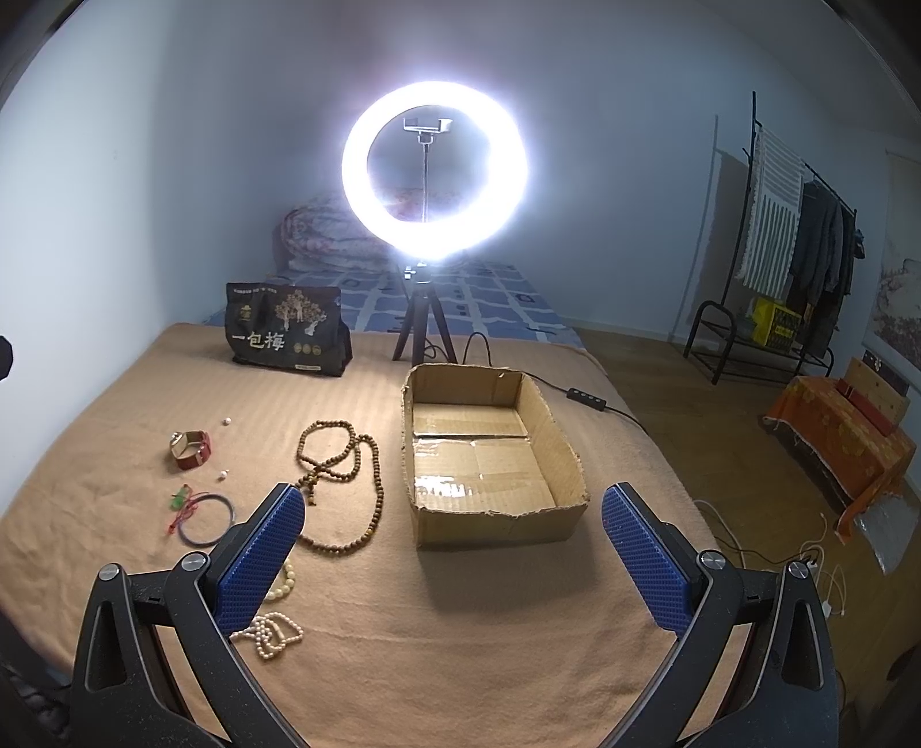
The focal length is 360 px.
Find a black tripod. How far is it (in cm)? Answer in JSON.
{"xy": [423, 297], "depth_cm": 52.5}
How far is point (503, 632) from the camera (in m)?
0.238
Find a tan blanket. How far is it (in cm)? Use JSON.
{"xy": [535, 645], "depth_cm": 22.8}
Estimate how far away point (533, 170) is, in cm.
148.5
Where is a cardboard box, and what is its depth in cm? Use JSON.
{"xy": [490, 468], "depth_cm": 41.0}
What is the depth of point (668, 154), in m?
1.378
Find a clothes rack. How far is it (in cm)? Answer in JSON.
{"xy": [708, 362], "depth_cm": 169.5}
